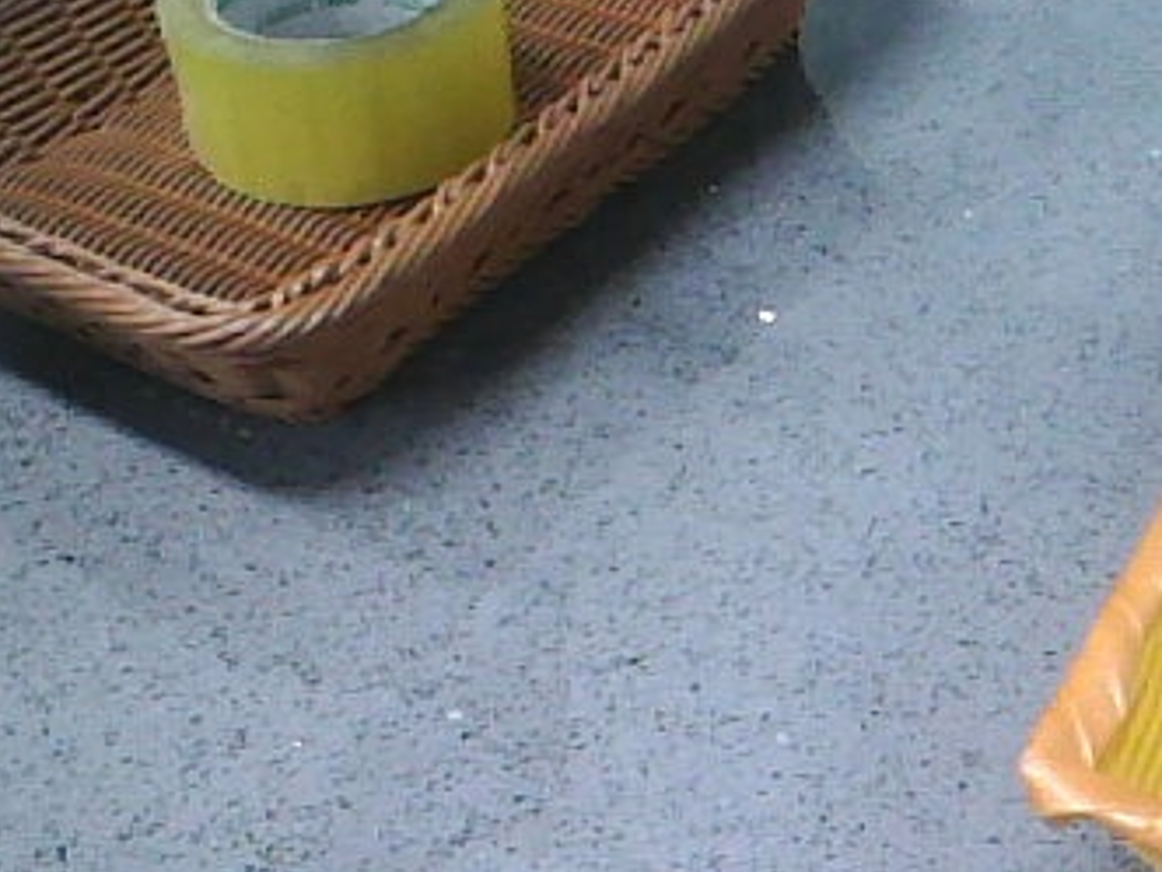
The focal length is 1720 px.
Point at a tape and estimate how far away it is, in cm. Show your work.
Pixel: (295, 47)
Endpoints: (178, 86), (506, 31)
Apparent size = sqrt((506 - 178)^2 + (86 - 31)^2) = 333 px
Real size ≈ 10.5 cm
Distance from the camera = focal length * real size / apparent size = 1720 * 10.5 / 333 = 54.2 cm
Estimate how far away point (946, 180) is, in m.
0.577
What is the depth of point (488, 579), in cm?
45.3
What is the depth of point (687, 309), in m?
0.533
